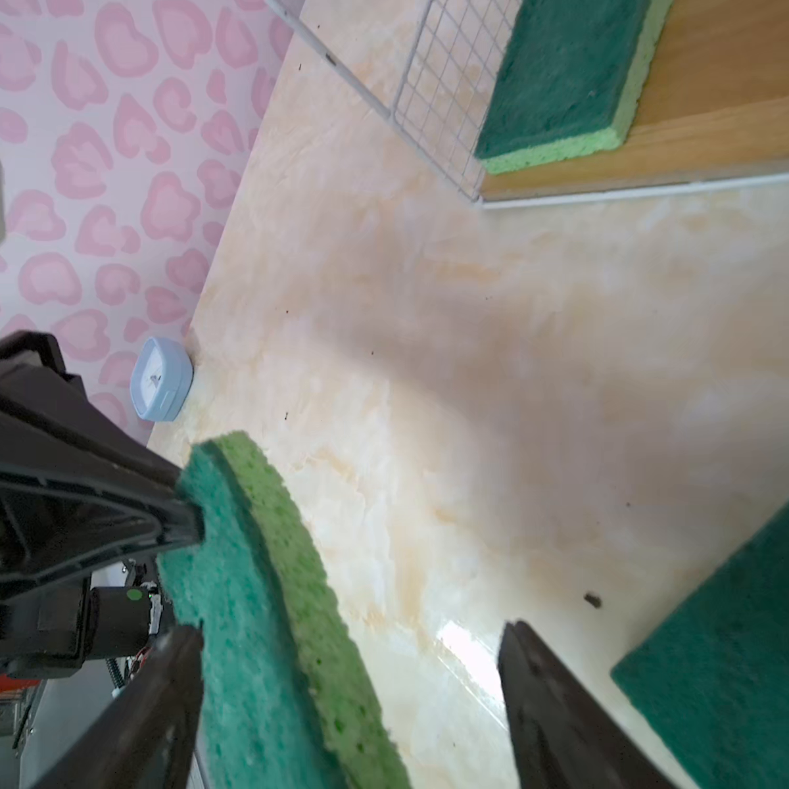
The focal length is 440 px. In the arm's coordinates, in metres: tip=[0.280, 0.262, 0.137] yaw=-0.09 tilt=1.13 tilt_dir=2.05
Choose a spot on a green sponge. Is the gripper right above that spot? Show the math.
Green sponge: at (582, 45)
Going straight down, the gripper lands at: (595, 623)
Error right in the picture ≈ 0.056 m (as if seen from straight overhead; perspective puts the point's pixel left of the landing spot)
Error up in the picture ≈ 0.226 m
Picture right, in the arm's axes = (cos(yaw), sin(yaw)) = (cos(-0.09), sin(-0.09)) = (0.996, -0.090)
Picture up, in the arm's axes = (-sin(yaw), cos(yaw)) = (0.090, 0.996)
Move = error right × picture right + error up × picture up = 0.056 × (0.996, -0.090) + 0.226 × (0.090, 0.996) = (0.076, 0.220) m
Goal = tip + move = (0.280, 0.262) + (0.076, 0.220) = (0.356, 0.482) m
Length of the move = √(0.076² + 0.220²) = 0.233 m
Lined up (within 0.02 m)? 0.233 ≥ 0.02, so no
